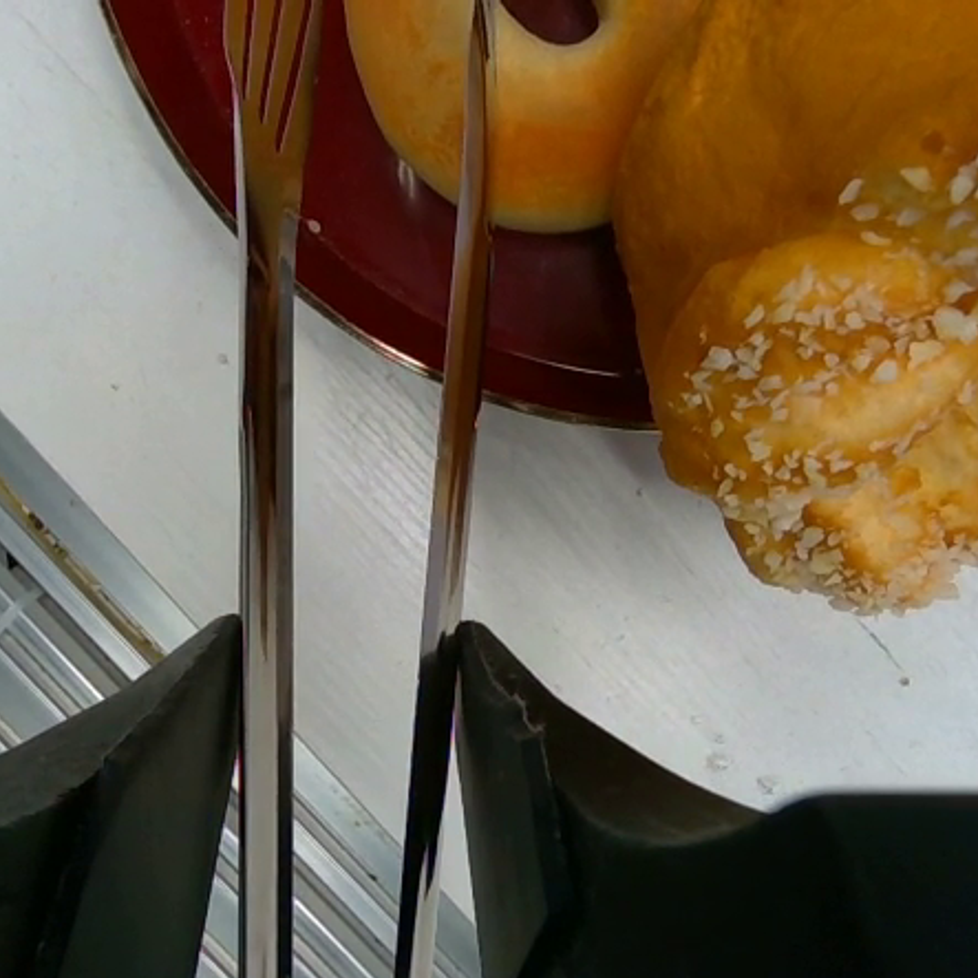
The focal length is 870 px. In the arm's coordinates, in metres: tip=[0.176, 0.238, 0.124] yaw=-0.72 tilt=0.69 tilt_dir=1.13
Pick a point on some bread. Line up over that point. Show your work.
Bread: pixel (853, 188)
Where the gripper would land: (447, 518)
Offset right in the image ≈ 0.068 m
Offset up in the image ≈ 0.069 m
Image right, in the arm's axes = (cos(yaw), sin(yaw)) = (cos(-0.72), sin(-0.72)) = (0.752, -0.659)
Image up, in the arm's axes = (-sin(yaw), cos(yaw)) = (0.659, 0.752)
Move = offset right × image right + offset up × image up = 0.068 × (0.752, -0.659) + 0.069 × (0.659, 0.752) = (0.097, 0.007) m
Goal = tip + move = (0.176, 0.238) + (0.097, 0.007) = (0.273, 0.245) m
Distance to move = √(0.097² + 0.007²) = 0.097 m
Lined up already (within 0.02 m)? 0.097 ≥ 0.02, so no
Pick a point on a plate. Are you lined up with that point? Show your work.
Plate: pixel (376, 232)
Where the gripper would land: (447, 518)
Offset right in the image ≈ -0.021 m
Offset up in the image ≈ 0.079 m
Image right, in the arm's axes = (cos(yaw), sin(yaw)) = (cos(-0.72), sin(-0.72)) = (0.752, -0.659)
Image up, in the arm's axes = (-sin(yaw), cos(yaw)) = (0.659, 0.752)
Move = offset right × image right + offset up × image up = -0.021 × (0.752, -0.659) + 0.079 × (0.659, 0.752) = (0.036, 0.073) m
Goal = tip + move = (0.176, 0.238) + (0.036, 0.073) = (0.212, 0.311) m
Distance to move = √(0.036² + 0.073²) = 0.081 m
Lined up (within 0.02 m)? 0.081 ≥ 0.02, so no
